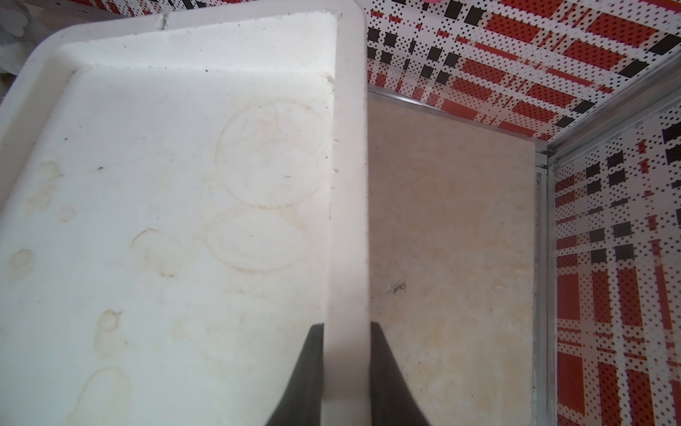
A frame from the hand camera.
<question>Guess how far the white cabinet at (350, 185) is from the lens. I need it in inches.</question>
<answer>3.8 in</answer>
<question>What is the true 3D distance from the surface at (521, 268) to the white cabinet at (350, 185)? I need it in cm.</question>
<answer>41.6 cm</answer>
